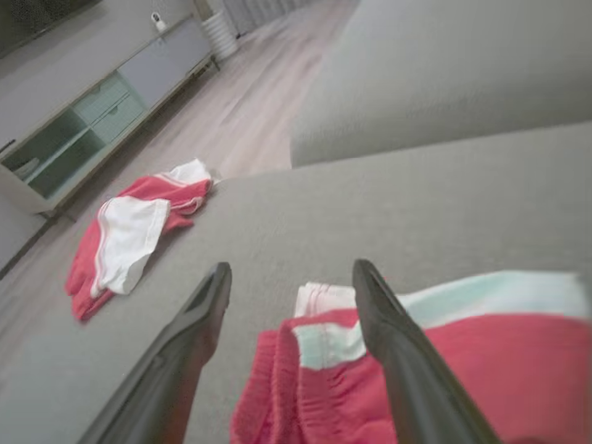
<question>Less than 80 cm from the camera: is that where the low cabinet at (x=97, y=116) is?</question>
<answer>No.</answer>
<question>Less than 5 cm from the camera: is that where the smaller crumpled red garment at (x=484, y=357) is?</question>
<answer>No.</answer>
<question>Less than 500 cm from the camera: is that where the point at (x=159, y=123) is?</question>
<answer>Yes.</answer>
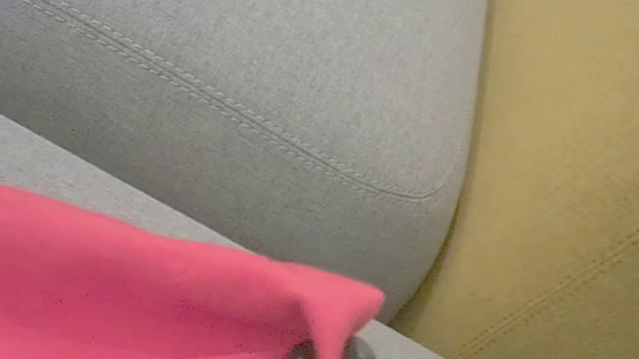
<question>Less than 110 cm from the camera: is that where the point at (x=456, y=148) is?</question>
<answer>Yes.</answer>
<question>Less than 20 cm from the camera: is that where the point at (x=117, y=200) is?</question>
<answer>No.</answer>
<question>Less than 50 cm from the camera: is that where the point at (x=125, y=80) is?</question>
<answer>Yes.</answer>
